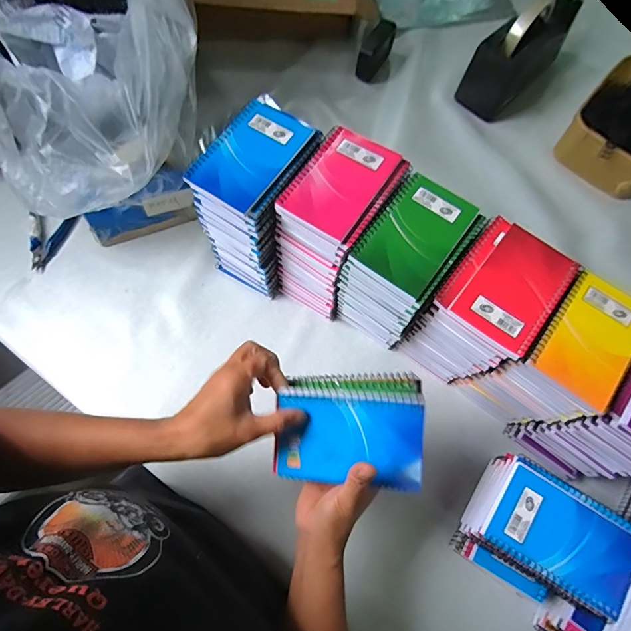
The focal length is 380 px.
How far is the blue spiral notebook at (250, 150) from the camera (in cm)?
41.2
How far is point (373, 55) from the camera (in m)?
0.626
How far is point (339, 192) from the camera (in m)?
0.403
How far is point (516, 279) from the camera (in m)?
0.381
